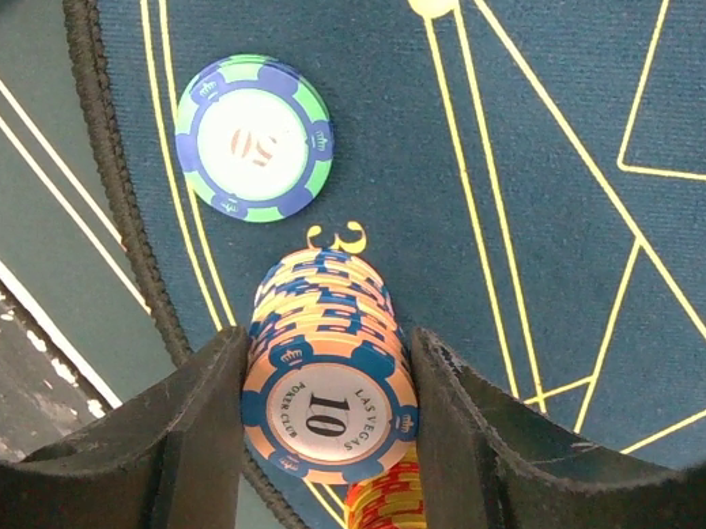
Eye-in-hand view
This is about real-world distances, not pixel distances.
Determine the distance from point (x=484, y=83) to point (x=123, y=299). about 12.5 cm
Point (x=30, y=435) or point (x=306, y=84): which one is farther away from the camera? point (x=30, y=435)
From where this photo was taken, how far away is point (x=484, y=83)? about 14.6 cm
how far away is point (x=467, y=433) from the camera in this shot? about 7.6 cm
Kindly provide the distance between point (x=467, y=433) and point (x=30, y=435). about 19.2 cm
